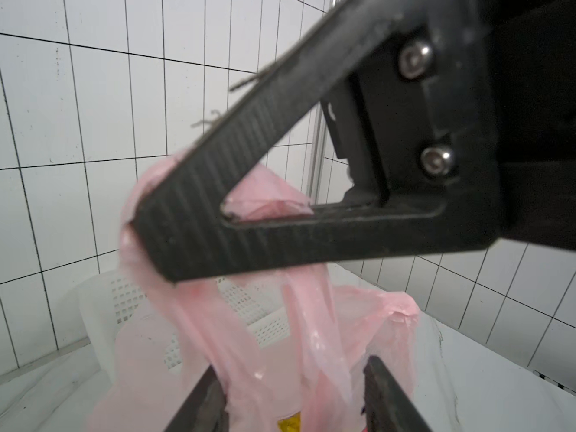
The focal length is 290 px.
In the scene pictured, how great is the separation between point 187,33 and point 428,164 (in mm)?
580

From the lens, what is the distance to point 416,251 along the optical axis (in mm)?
65

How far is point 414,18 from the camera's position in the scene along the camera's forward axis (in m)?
0.05

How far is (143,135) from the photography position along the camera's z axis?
0.52 meters

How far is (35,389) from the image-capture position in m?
0.43

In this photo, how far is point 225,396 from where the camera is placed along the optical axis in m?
0.08

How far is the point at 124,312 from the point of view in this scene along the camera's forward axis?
1.832ft

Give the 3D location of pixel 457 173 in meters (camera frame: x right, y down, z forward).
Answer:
(0.037, -0.009, 0.063)

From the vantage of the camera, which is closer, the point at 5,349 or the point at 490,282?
the point at 5,349

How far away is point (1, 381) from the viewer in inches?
17.30

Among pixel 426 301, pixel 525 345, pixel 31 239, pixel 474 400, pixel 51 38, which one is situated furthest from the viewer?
pixel 426 301

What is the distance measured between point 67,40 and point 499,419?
2.800 feet

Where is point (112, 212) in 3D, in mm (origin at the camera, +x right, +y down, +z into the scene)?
(-316, -6, 524)

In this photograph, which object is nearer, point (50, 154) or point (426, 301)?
point (50, 154)

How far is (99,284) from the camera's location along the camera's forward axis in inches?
20.47

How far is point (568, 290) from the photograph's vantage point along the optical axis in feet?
1.83

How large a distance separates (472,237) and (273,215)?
0.04 m

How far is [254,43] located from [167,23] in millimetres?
195

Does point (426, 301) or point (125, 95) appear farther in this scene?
point (426, 301)

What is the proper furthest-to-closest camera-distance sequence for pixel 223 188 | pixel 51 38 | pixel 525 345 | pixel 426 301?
pixel 426 301 → pixel 525 345 → pixel 51 38 → pixel 223 188

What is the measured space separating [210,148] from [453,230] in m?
0.05

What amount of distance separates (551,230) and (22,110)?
21.82 inches

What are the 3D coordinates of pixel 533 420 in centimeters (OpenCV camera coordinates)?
(40.3, 31.4, 49.1)
